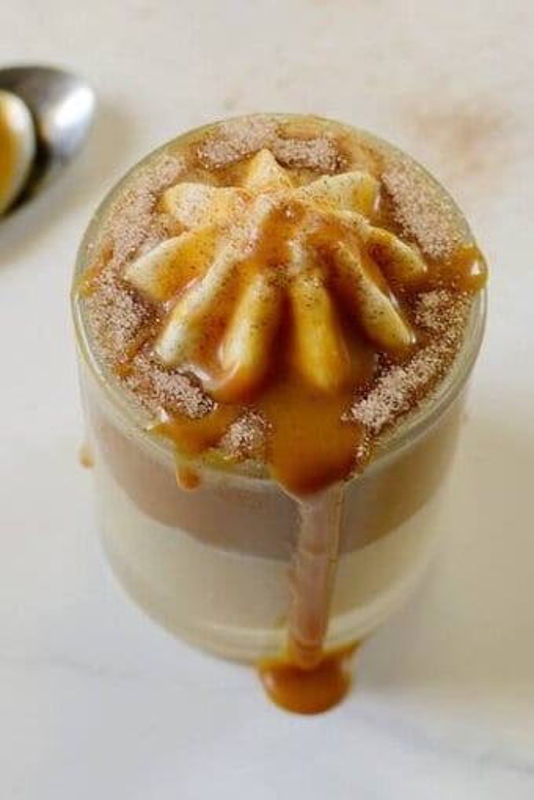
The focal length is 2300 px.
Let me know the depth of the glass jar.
Around 450 millimetres.
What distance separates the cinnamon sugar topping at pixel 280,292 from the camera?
Around 447 millimetres.
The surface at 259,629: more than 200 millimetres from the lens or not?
Yes.
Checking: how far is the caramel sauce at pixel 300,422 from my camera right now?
Around 440 millimetres.
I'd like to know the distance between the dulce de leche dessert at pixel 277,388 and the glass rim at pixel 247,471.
Around 18 millimetres.
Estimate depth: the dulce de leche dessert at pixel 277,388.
Around 444 millimetres.
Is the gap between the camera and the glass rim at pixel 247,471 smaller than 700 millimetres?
Yes.
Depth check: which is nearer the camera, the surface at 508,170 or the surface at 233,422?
The surface at 233,422.
